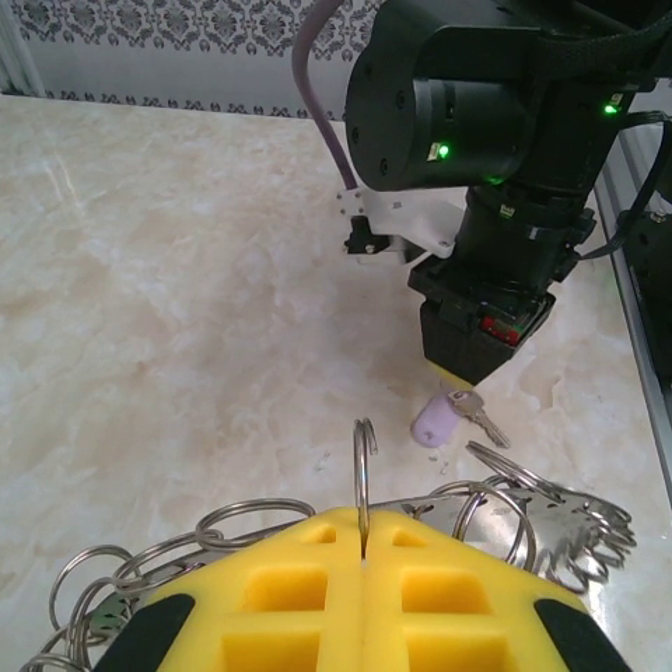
For lining up with the lilac-headed key at <437, 420>, which lateral direction is correct for the gripper?
right
Moving 34cm along the pointing direction, do the gripper's fingertips undershoot the lilac-headed key at <437, 420>?
no
